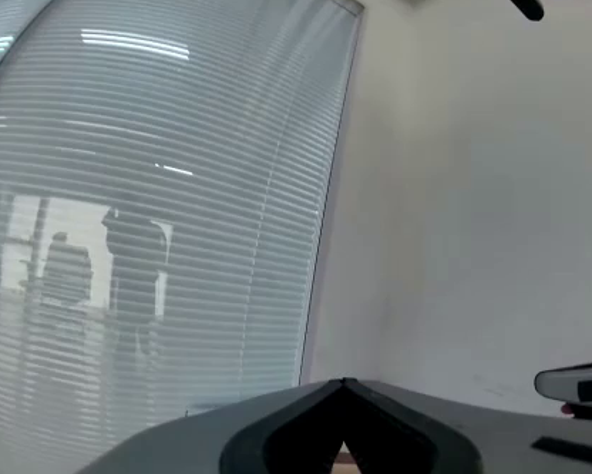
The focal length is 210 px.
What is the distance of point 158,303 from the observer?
1.391ft

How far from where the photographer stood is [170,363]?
16.09 inches

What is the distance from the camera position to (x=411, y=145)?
736 mm

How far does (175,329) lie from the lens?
1.407 feet

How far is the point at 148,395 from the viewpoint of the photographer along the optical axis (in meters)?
0.374

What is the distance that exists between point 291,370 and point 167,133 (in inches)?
25.97

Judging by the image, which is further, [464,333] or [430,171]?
[430,171]

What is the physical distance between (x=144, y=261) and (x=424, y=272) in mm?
717

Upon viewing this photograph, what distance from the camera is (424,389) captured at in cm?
42.8

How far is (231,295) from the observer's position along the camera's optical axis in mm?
488

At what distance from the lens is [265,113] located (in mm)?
554

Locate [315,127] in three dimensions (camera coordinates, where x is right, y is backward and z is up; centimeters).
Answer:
(4.7, -60.8, 31.9)

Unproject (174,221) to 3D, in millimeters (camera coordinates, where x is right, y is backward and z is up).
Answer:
(-265, -459, 40)

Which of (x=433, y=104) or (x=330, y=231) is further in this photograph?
(x=433, y=104)

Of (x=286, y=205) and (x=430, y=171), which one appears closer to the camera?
(x=286, y=205)

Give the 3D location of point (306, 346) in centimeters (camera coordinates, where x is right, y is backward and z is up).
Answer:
(2.1, -50.6, -28.1)

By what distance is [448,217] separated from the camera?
529 mm

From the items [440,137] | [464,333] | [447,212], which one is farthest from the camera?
[440,137]

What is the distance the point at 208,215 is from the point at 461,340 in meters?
0.681

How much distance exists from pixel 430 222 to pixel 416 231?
0.056m

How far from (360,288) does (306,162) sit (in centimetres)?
38.4

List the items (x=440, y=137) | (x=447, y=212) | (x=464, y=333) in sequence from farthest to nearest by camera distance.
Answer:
(x=440, y=137), (x=447, y=212), (x=464, y=333)

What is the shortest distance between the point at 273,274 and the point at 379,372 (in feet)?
1.569
